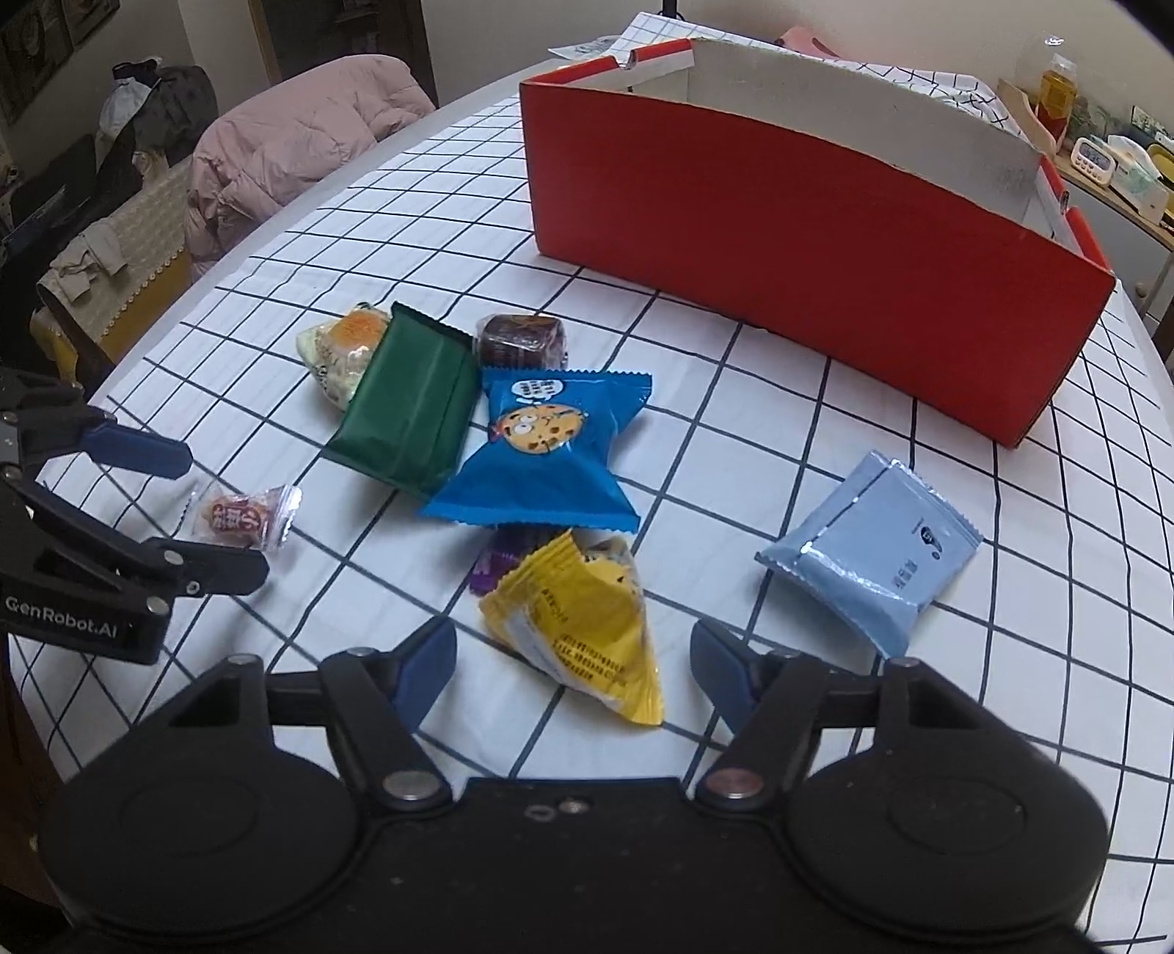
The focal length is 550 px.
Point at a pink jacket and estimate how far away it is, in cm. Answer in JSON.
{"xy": [293, 139], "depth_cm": 75.2}
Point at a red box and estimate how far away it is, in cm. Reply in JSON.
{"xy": [793, 219], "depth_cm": 19.1}
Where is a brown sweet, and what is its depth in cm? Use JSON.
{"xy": [521, 338], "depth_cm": 21.5}
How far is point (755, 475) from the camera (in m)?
0.204
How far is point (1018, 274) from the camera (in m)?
0.142
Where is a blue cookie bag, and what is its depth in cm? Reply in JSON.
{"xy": [547, 448], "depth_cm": 16.3}
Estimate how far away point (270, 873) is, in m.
0.038
